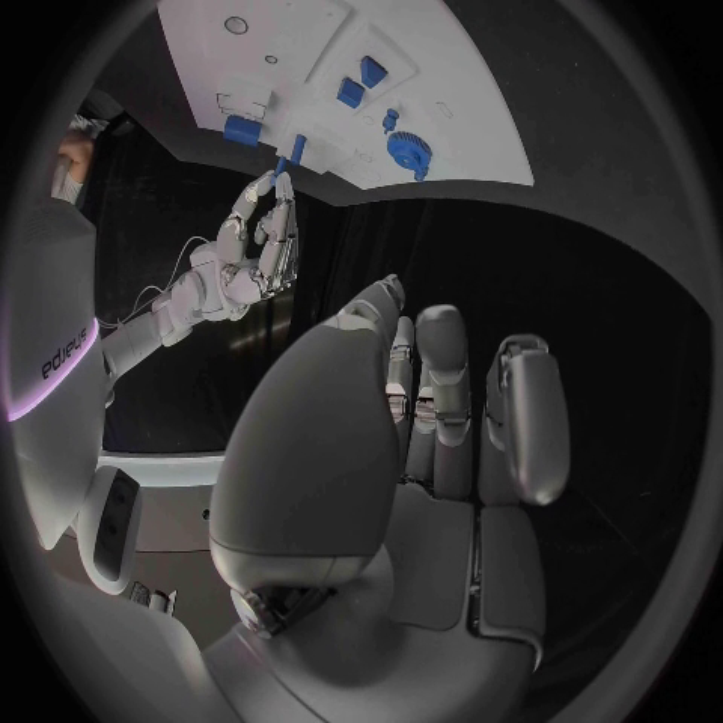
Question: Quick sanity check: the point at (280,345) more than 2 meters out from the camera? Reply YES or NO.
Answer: NO.

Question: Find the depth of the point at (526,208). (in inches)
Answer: Around 8.4 inches.

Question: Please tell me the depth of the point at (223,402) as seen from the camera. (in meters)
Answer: Close to 1.181 meters.

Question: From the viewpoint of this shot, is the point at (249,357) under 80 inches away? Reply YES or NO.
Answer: YES.

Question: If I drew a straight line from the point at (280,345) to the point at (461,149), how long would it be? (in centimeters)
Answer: Around 123.4 centimeters.

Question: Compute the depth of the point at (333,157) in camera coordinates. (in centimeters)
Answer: Roughly 29.0 centimeters.

